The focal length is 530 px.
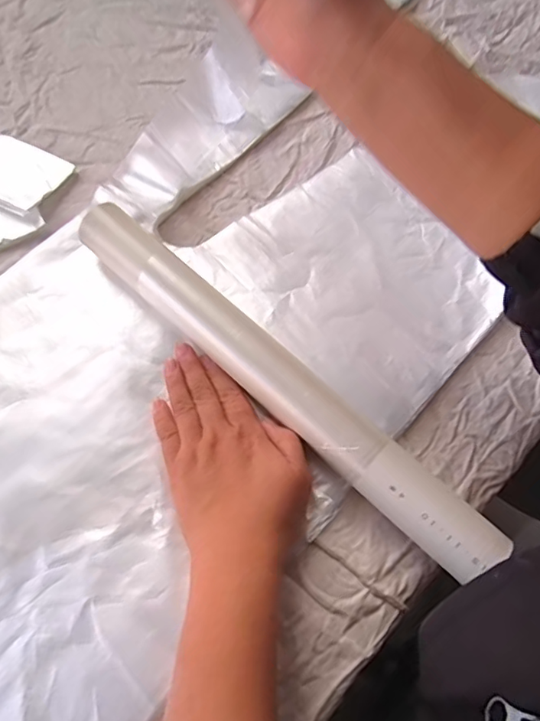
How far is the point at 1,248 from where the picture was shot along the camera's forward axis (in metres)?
0.430

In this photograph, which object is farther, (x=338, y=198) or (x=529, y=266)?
(x=338, y=198)

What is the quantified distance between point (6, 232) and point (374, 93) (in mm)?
315

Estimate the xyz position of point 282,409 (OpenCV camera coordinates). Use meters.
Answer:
(0.008, 0.033, 0.352)

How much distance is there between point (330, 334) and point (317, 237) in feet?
0.279

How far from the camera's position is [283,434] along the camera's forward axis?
1.143 feet

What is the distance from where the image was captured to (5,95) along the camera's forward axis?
49.6 centimetres

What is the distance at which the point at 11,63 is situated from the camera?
514mm

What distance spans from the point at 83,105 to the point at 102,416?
306 mm

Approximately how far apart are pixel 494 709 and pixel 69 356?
0.327m

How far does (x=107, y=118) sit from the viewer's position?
1.597 ft

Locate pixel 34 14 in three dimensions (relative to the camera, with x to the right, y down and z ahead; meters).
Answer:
(-0.242, -0.355, 0.545)

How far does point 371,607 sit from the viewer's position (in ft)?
1.090

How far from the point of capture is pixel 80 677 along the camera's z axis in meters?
0.304

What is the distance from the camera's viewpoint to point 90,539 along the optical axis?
0.335 m

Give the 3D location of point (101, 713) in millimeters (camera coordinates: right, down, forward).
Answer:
(-94, 198, 297)

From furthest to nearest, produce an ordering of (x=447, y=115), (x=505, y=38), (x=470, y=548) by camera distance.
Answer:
(x=505, y=38) > (x=470, y=548) > (x=447, y=115)

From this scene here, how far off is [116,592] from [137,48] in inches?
19.43

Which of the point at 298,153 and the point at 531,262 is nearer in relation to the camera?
the point at 531,262

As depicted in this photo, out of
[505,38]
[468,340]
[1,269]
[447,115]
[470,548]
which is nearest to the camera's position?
[447,115]

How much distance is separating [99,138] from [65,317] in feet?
0.598

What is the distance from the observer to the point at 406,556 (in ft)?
1.124

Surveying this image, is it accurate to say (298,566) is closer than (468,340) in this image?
Yes
